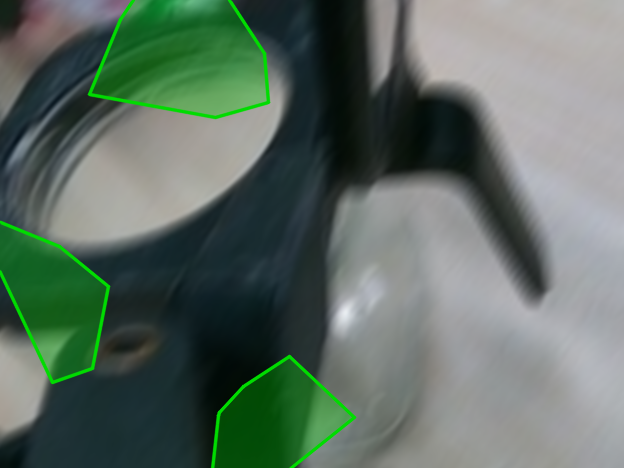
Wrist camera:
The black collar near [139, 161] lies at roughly 29 centimeters from the camera.
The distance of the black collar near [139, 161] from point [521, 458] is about 17 centimeters.
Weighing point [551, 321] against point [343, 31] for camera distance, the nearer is point [343, 31].
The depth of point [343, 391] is 20 centimeters.
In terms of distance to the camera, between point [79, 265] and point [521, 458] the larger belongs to point [521, 458].
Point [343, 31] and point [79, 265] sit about 9 centimeters from each other.
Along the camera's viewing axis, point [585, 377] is 18 centimeters out.
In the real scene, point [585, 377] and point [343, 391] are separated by 6 centimeters, point to point.
